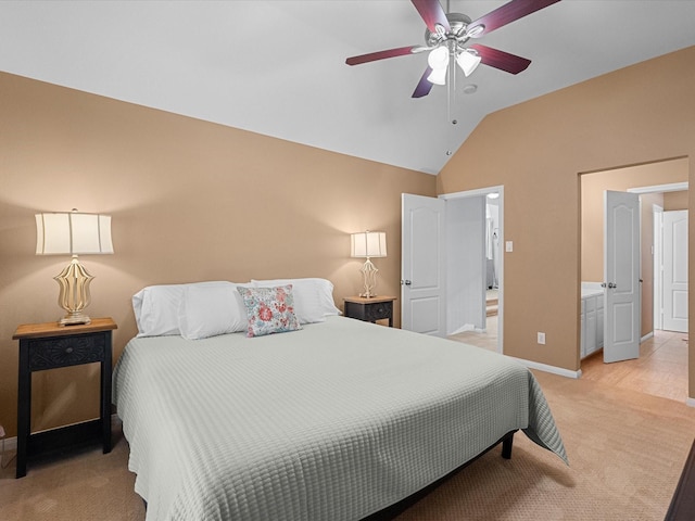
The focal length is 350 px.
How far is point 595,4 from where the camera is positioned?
2.57 meters

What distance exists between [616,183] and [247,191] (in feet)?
15.2

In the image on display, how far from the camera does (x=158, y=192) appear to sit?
2824 mm

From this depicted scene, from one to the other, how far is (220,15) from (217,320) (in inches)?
82.8

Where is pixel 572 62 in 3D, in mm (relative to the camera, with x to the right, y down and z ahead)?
(2084, -1833, 3268)

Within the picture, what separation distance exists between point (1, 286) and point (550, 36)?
175 inches

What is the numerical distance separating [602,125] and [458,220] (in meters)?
2.51

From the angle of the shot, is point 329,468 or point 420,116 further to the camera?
point 420,116

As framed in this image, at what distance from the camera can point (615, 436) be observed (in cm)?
244

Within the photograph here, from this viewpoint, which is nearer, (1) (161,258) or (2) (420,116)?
(1) (161,258)

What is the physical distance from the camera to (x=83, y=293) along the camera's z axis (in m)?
2.48

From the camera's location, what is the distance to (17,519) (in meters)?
1.67

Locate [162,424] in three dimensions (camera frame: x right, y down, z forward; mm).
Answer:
(-682, 606, 1302)

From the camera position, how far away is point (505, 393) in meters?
1.87

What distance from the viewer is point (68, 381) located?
2516mm

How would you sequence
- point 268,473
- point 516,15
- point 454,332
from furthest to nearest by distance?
point 454,332 → point 516,15 → point 268,473

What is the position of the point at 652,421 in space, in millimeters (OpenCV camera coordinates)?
(2303, 1219, 2672)

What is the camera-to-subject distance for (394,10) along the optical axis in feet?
8.35

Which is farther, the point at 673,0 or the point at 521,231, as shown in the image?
the point at 521,231

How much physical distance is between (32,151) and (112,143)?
1.54 feet

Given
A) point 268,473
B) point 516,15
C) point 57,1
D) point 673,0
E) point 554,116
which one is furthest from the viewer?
point 554,116

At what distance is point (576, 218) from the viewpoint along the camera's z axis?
11.8 ft

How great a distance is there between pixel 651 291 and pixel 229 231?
6017 mm
